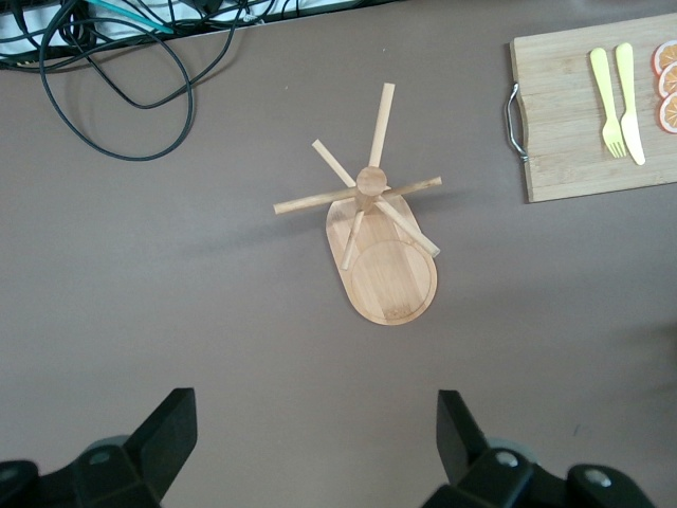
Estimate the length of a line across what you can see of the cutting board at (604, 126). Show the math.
True size ≈ 23.6 cm
Endpoints: (592, 27), (613, 191)
Apparent size = √((613 − 592)² + (191 − 27)²) = 165 px
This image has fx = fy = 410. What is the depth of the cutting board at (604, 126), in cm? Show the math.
Depth = focal length × true size ÷ apparent size = 410 × 23.6 ÷ 165 = 58.6 cm
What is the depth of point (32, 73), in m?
0.62
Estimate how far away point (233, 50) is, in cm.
61.2
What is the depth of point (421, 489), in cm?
63.9
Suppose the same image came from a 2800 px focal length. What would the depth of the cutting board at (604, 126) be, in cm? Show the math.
Depth = focal length × true size ÷ apparent size = 2800 × 23.6 ÷ 165 = 400.5 cm
